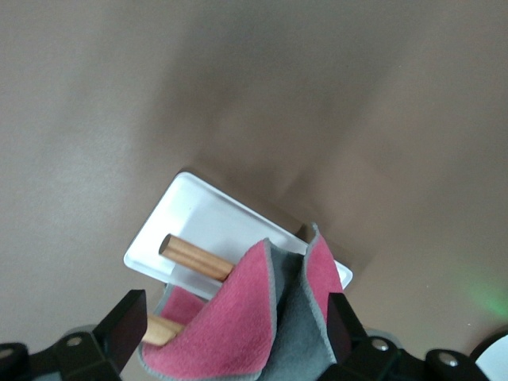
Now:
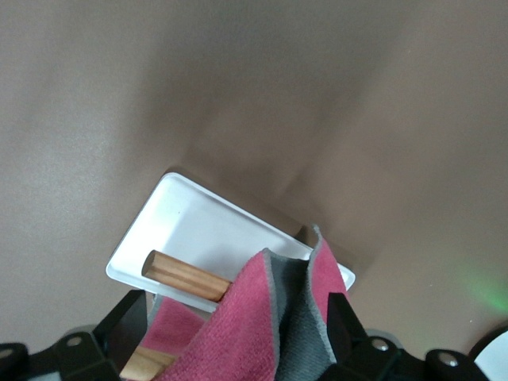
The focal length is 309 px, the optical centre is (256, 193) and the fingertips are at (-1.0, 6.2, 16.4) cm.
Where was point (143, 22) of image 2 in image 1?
[163, 41]
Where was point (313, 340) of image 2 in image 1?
[306, 316]
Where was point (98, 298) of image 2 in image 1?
[115, 285]
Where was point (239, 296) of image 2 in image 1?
[241, 276]
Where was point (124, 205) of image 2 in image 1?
[141, 200]
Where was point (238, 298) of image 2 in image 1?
[240, 277]
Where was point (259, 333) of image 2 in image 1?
[258, 310]
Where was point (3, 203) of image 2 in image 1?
[38, 196]
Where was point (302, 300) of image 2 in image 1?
[298, 284]
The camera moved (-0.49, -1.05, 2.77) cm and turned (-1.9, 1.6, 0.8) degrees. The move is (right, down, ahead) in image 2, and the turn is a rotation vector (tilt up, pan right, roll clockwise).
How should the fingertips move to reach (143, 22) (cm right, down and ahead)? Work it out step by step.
In image 1: (163, 41)
Lens distortion: small
With the camera's turn undone = (163, 41) rotated by (1.9, -1.6, -0.8) degrees = (150, 28)
Parallax in x = 150 - 143 = 7 px, too small to triangulate
Estimated depth ≈ 20.9 cm
Right of the camera ≈ -7.8 cm
Down from the camera ≈ -11.7 cm
Offset = (right, down, depth) - fingertips = (-7.8, -11.7, 20.9) - (-1.0, 6.2, 16.4) = (-6.8, -17.9, 4.5) cm
Would closing now pinch that exact spot? no
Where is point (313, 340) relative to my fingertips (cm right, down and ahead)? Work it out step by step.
In image 1: (306, 316)
Lens distortion: small
With the camera's turn undone = (306, 316) rotated by (1.9, -1.6, -0.8) degrees = (298, 303)
Parallax in y = 303 - 340 = -37 px
Pixels from centre = 303 - 193 = 110 px
Depth = (focal length × move down - pixels from centre × move ahead) / parallax = (309 × (-1.05) - 110 × 2.77) / (-37) = (-324.45 - 304.7) / (-37) = -629.15 / (-37) = 17.0 cm
Right of the camera = (x - centre x) × depth / focal length = (313 - 256) × 17.0 / 309 = 3.1 cm
Down from the camera = (y - centre y) × depth / focal length = (340 - 193) × 17.0 / 309 = 8.1 cm
Offset = (right, down, depth) - fingertips = (3.1, 8.1, 17.0) - (-1.0, 6.2, 16.4) = (4.1, 1.9, 0.6) cm
Would closing now pinch that exact spot? no
